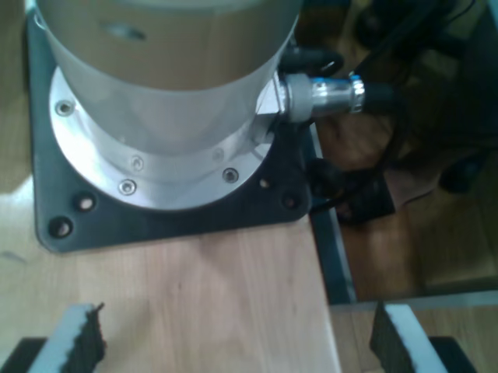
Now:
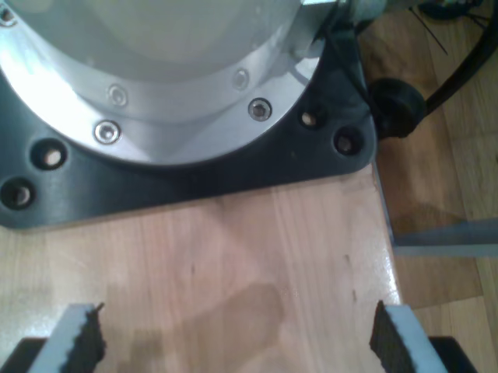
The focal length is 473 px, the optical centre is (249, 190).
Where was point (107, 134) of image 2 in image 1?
[127, 189]
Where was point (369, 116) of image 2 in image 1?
[306, 184]
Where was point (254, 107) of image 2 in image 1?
[227, 174]
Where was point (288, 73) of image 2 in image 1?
[250, 152]
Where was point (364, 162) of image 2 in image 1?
[302, 213]
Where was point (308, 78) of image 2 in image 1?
[263, 156]
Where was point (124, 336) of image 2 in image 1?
[128, 333]
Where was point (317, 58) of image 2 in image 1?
[269, 144]
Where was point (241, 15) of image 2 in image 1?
moved
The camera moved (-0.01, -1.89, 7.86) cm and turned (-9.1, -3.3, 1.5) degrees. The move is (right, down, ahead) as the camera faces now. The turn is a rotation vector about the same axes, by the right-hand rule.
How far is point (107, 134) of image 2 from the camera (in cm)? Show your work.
Same point in image 1: (127, 189)
Lens distortion: small
With the camera's turn undone = (127, 189) rotated by (9.1, 3.3, -1.5) degrees = (153, 117)
Shift in x = 153 - 107 = 46 px
Pixels from centre = 153 - 249 = -96 px
Depth = (focal length · move right - pixels from centre · move ahead) / shift = (473 · (-0.01) - (-96) · 7.86) / 46 = (-4.73 - (-754.56)) / 46 = 749.83 / 46 = 16.3 cm
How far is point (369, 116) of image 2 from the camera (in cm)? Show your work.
Same point in image 1: (306, 184)
Lens distortion: small
With the camera's turn undone = (306, 184) rotated by (9.1, 3.3, -1.5) degrees = (334, 106)
Shift in x = 334 - 369 = -35 px
Pixels from centre = 334 - 249 = 85 px
Depth = (focal length · move right - pixels from centre · move ahead) / shift = (473 · (-0.01) - 85 · 7.86) / (-35) = (-4.73 - 668.1) / (-35) = -672.83 / (-35) = 19.2 cm
